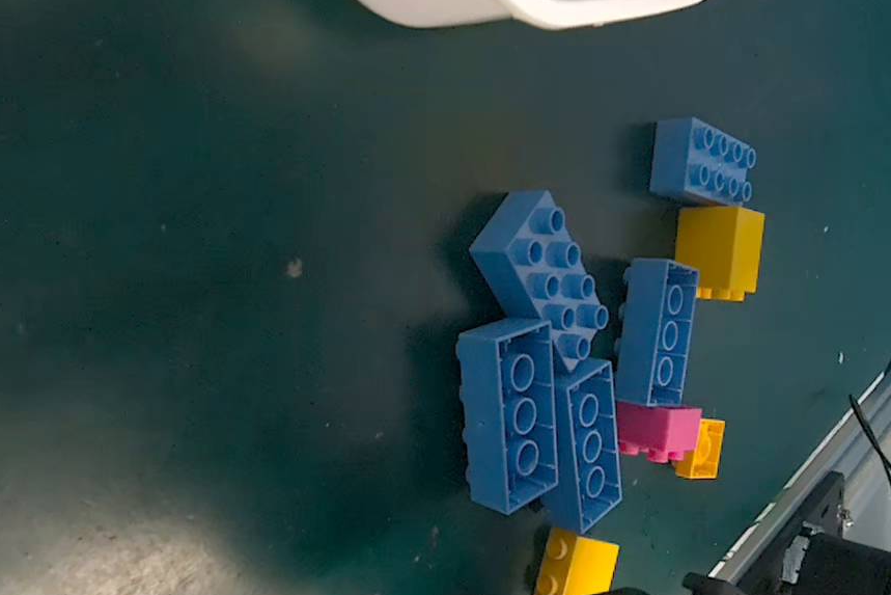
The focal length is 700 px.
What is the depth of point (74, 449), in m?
0.175
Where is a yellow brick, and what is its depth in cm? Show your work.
Position in the image: (719, 244)
Opposite edges: (675, 248), (760, 257)
Size in pixels = √((760 - 675)² + (257 - 248)²) = 85 px
Actual size ≈ 4.2 cm
Distance from the camera = focal length · actual size / size in pixels = 700 · 4.2 / 85 = 34.6 cm
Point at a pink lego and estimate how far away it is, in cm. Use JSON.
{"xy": [657, 430], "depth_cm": 33.0}
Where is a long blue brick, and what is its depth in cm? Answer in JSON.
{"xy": [504, 352], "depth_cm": 26.1}
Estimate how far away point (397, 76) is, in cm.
22.8
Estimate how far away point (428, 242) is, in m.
0.247
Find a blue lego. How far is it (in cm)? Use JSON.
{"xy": [704, 162], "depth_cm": 33.9}
